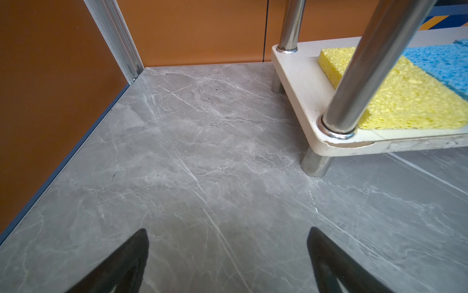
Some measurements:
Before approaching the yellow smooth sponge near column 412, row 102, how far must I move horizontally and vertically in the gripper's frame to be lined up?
right: 14.8 centimeters / up: 5.7 centimeters
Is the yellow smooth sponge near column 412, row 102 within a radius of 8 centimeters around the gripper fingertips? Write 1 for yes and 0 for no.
0
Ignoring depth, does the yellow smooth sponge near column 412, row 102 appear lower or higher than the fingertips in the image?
higher
